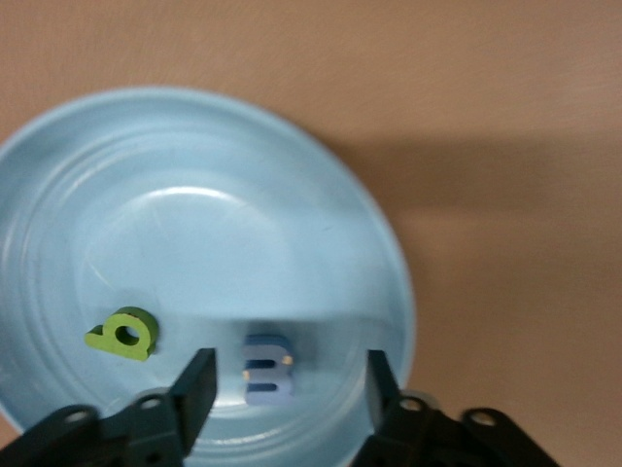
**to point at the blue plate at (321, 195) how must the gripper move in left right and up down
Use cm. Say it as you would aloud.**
one centimetre right, then eight centimetres up

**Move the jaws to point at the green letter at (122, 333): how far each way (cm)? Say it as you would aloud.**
eight centimetres left, then one centimetre up

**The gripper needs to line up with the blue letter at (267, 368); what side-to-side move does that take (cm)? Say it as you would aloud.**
one centimetre left

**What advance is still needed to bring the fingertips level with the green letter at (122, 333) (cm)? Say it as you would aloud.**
two centimetres

